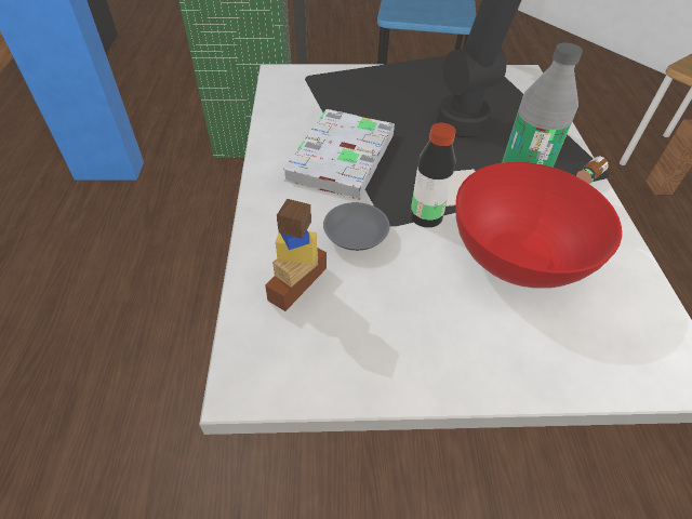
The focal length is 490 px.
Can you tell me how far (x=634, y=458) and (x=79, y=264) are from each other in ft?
6.253

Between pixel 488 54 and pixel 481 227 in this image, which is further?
pixel 488 54

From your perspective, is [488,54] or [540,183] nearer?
[540,183]

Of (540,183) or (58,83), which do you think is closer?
(540,183)

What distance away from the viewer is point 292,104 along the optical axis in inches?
35.03

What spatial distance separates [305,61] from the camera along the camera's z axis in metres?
2.703

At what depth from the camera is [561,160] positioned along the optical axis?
0.794 meters

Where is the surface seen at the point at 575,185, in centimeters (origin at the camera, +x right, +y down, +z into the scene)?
(30.1, -9.7, 64.3)

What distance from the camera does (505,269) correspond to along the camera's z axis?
0.553 meters

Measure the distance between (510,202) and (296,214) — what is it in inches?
13.00

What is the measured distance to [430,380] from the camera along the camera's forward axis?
1.740ft

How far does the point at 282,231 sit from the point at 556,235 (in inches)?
14.82

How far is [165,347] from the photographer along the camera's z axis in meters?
1.574

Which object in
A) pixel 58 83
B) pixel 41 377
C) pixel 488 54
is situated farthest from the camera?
pixel 58 83

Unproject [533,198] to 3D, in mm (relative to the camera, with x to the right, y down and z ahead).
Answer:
(258, -84, 677)

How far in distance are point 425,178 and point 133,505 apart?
1169 mm

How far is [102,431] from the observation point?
54.70 inches

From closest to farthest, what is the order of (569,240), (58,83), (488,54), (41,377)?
1. (569,240)
2. (488,54)
3. (41,377)
4. (58,83)

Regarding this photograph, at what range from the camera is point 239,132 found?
83.90 inches

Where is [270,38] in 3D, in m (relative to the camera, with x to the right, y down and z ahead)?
(-0.280, -0.824, 1.832)

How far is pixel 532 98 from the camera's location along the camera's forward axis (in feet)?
2.011

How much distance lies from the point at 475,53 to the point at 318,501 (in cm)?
111.6

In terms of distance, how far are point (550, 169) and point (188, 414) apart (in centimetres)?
120.8
